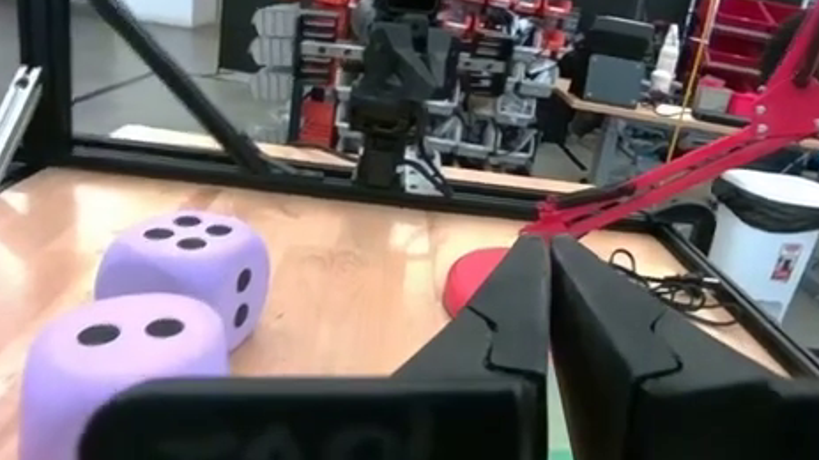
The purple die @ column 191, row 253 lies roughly 317 mm from the fingertips.
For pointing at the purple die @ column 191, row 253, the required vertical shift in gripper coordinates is down.
